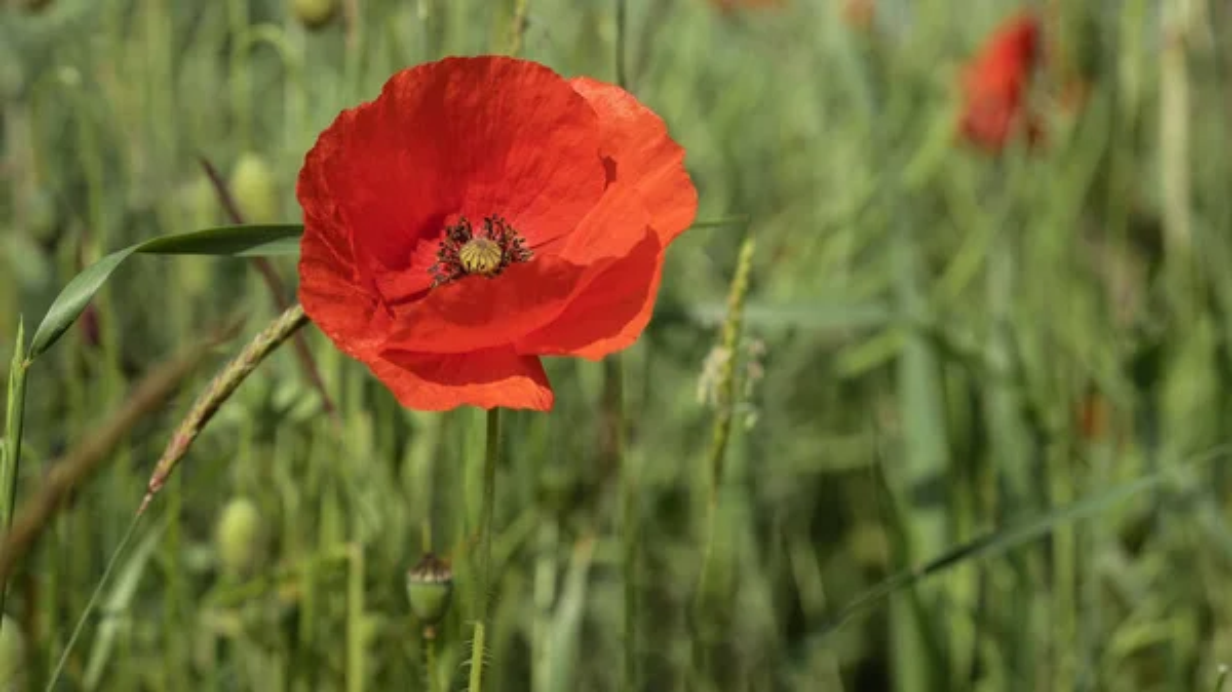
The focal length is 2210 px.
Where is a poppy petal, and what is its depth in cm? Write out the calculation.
Location: (458, 161)
Edges: (304, 204), (596, 118)
Size in pixels = sqrt((596 - 304)^2 + (204 - 118)^2) = 304 px
True size ≈ 5.5 cm
Distance from the camera = focal length * true size / size in pixels = 2210 * 5.5 / 304 = 40.0 cm
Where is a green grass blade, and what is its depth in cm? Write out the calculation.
Location: (1007, 539)
Edges: (822, 629), (1224, 448)
Size in pixels = sqrt((1224 - 822)^2 + (629 - 448)^2) = 441 px
True size ≈ 9.4 cm
Distance from the camera = focal length * true size / size in pixels = 2210 * 9.4 / 441 = 47.1 cm
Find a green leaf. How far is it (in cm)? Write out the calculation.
Location: (161, 247)
Edges: (35, 331), (302, 226)
Size in pixels = sqrt((302 - 35)^2 + (331 - 226)^2) = 287 px
True size ≈ 4.9 cm
Distance from the camera = focal length * true size / size in pixels = 2210 * 4.9 / 287 = 37.7 cm
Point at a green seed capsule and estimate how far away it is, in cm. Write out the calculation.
Location: (430, 590)
Edges: (430, 631), (432, 555)
Size in pixels = sqrt((432 - 430)^2 + (631 - 555)^2) = 76 px
True size ≈ 1.4 cm
Distance from the camera = focal length * true size / size in pixels = 2210 * 1.4 / 76 = 40.7 cm
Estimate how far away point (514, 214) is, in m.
0.416
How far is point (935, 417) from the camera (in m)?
0.591
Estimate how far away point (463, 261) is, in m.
0.409
